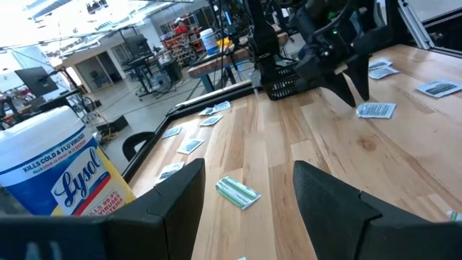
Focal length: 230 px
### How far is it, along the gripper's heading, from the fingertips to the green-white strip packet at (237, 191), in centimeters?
The green-white strip packet at (237, 191): 21.7 cm.

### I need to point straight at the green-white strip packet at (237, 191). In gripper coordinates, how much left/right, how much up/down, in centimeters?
Shift 0.4 cm left and 15.8 cm down.

